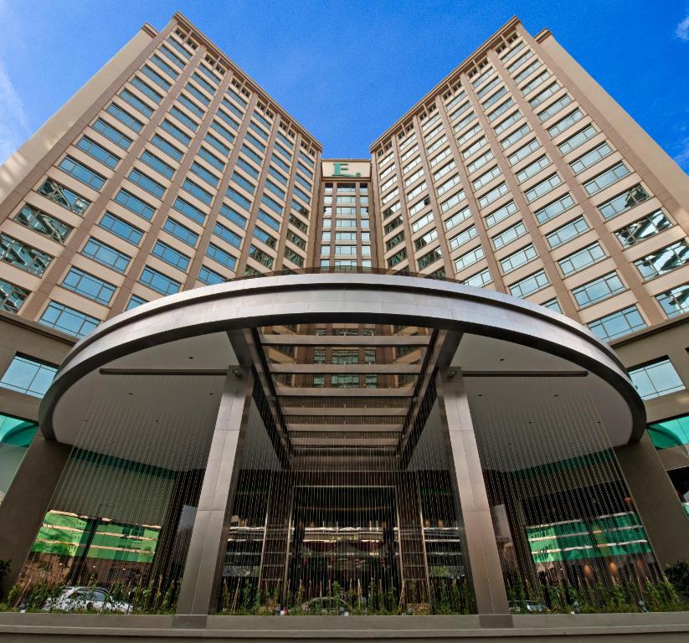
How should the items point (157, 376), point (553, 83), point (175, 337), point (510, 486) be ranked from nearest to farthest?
point (175, 337) → point (157, 376) → point (510, 486) → point (553, 83)

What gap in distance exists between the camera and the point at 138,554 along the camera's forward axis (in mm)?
19859

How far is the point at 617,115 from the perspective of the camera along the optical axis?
2797cm

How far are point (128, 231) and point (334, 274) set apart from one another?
65.3 ft

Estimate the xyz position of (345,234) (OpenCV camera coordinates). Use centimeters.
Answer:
(9, -989, 4634)

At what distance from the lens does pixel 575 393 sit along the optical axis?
1548cm

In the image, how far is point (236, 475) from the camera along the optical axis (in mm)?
11734

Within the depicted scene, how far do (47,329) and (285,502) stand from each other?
1396cm

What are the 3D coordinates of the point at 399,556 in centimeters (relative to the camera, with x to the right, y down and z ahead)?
(272, 1156, 2019)

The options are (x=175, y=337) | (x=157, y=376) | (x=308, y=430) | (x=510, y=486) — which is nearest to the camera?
(x=175, y=337)

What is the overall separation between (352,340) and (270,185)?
31304 millimetres

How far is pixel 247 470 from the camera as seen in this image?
68.8 ft

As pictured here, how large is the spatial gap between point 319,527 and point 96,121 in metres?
29.9

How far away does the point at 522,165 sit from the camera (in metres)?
32.5

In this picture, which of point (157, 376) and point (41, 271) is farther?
point (41, 271)

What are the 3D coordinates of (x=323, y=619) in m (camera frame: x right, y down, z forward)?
(-0.45, 6.44, 8.85)

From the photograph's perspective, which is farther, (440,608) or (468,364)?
(468,364)

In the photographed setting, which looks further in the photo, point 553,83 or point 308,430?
point 553,83

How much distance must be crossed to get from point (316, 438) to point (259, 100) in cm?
4304

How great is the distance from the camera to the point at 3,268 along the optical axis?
1983 centimetres

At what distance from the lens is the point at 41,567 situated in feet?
54.6

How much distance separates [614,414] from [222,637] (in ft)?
50.6

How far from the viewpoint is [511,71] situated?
39500mm
